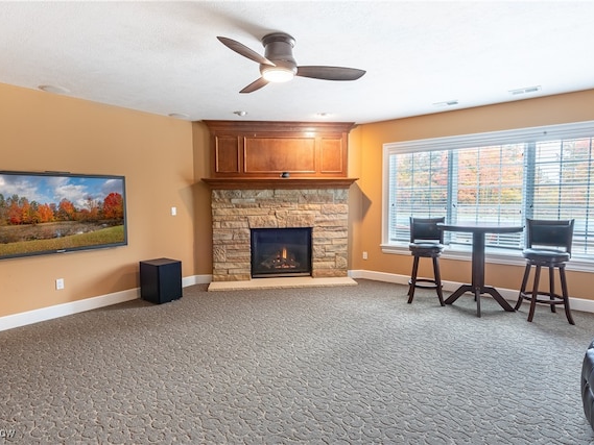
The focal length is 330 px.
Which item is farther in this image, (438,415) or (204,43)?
(204,43)

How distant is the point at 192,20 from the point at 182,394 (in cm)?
252

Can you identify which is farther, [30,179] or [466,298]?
[466,298]

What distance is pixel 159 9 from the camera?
2.07 meters

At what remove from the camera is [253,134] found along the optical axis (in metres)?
5.07

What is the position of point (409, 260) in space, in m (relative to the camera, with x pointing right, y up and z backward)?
(1.69, -0.56, -5.04)

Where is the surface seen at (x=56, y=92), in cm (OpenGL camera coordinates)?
(-258, 140, -353)

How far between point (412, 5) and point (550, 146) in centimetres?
308

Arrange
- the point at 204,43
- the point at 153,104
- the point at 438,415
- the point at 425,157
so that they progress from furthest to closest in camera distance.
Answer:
1. the point at 425,157
2. the point at 153,104
3. the point at 204,43
4. the point at 438,415

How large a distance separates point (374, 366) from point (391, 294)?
80.7 inches

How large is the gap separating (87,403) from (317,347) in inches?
69.1

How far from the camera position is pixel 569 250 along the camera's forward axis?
355 cm

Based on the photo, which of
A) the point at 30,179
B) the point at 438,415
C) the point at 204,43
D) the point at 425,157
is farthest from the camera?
the point at 425,157

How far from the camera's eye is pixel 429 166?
193 inches

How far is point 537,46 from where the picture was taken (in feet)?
8.76

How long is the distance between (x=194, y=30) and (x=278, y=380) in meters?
2.57

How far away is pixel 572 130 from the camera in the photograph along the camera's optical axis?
3.89 metres

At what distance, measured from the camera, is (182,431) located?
1902 millimetres

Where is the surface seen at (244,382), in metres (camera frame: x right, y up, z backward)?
(-0.38, -1.16, -2.40)

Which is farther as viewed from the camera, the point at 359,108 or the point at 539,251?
the point at 359,108

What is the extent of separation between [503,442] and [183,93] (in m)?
3.99

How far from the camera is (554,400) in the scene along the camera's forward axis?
219cm

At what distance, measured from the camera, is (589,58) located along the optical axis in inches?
115
